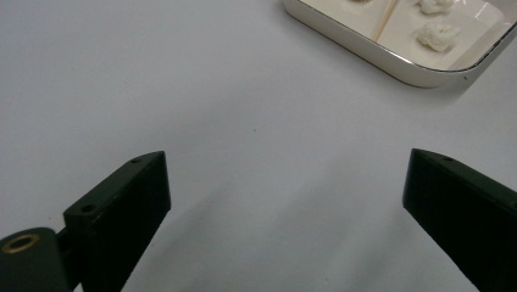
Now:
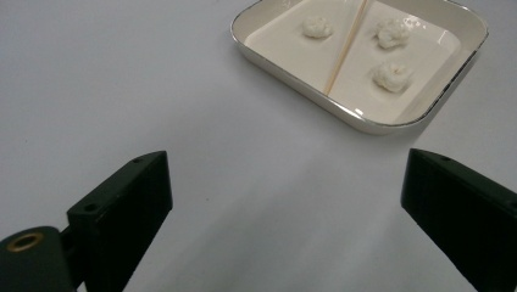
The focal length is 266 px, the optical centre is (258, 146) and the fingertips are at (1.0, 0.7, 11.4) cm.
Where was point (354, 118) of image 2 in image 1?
[405, 64]
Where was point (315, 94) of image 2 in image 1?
[364, 41]
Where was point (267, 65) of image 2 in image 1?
[315, 15]
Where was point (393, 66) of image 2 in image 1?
[438, 26]
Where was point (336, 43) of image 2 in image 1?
[379, 6]
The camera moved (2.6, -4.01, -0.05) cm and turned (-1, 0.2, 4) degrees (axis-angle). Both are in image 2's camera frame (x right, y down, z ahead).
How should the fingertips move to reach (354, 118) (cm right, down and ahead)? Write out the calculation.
Same point in image 1: (405, 64)
Lens distortion: small
Corrected for the turn = (405, 64) rotated by (1, -0.2, -4) degrees = (398, 49)
Disparity in y = 49 - 118 = -69 px
Pixels from centre = 49 - 146 = -97 px
Depth = (focal length * move down - pixels from centre * move ahead) / disparity = (266 * (-4.01) - (-97) * (-0.05)) / (-69) = (-1066.66 - 4.85) / (-69) = -1071.51 / (-69) = 15.5 cm
Right of the camera = (x - centre x) * depth / focal length = (354 - 258) * 15.5 / 266 = 5.6 cm
Down from the camera = (y - centre y) * depth / focal length = (118 - 146) * 15.5 / 266 = -1.6 cm
From the fingertips = (right, down, depth) - fingertips = (5.6, -1.6, 15.5) - (1.0, 0.7, 11.4) = (4.6, -2.3, 4.1) cm
Is that point where the fingertips would close? no
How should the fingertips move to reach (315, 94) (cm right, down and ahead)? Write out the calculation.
Same point in image 1: (364, 41)
Lens distortion: small
Corrected for the turn = (364, 41) rotated by (1, -0.2, -4) degrees = (356, 29)
Disparity in y = 29 - 94 = -65 px
Pixels from centre = 29 - 146 = -117 px
Depth = (focal length * move down - pixels from centre * move ahead) / disparity = (266 * (-4.01) - (-117) * (-0.05)) / (-65) = (-1066.66 - 5.85) / (-65) = -1072.51 / (-65) = 16.5 cm
Right of the camera = (x - centre x) * depth / focal length = (315 - 258) * 16.5 / 266 = 3.5 cm
Down from the camera = (y - centre y) * depth / focal length = (94 - 146) * 16.5 / 266 = -3.2 cm
From the fingertips = (right, down, depth) - fingertips = (3.5, -3.2, 16.5) - (1.0, 0.7, 11.4) = (2.5, -3.9, 5.1) cm
Is that point where the fingertips would close? no
